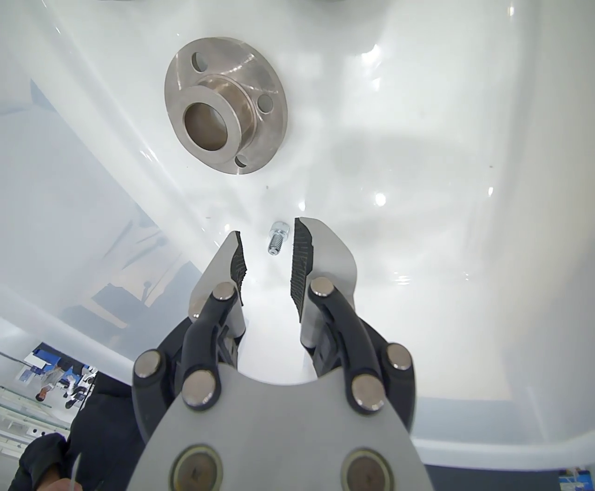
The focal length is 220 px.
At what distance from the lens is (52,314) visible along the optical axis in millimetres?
84

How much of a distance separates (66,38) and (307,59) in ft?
0.374

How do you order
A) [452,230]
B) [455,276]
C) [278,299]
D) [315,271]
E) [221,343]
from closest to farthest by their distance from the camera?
1. [221,343]
2. [315,271]
3. [452,230]
4. [455,276]
5. [278,299]

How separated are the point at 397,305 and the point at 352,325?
5.19 inches

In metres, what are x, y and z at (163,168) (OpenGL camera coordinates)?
(-0.075, 0.043, -0.135)

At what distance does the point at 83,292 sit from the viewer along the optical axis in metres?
0.221

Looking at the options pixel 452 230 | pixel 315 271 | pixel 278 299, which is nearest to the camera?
pixel 315 271

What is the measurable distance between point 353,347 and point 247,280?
147mm

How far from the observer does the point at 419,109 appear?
3.38 inches

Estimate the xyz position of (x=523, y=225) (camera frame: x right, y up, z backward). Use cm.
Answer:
(12.8, 0.7, -10.9)

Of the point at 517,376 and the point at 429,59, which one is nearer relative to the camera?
the point at 429,59

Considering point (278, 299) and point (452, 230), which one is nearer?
point (452, 230)

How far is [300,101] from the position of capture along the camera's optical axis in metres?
0.094

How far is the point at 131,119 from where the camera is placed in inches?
4.58

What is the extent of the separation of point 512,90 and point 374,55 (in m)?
0.054

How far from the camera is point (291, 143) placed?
4.25 inches

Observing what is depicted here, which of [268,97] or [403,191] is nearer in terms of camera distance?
[268,97]

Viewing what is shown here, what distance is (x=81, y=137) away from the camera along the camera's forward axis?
131 mm

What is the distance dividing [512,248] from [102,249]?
355mm

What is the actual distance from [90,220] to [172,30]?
223 mm

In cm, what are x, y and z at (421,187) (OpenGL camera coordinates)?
(6.8, 2.6, -10.8)

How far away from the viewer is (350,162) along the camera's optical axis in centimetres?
10.8

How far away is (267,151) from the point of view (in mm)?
105
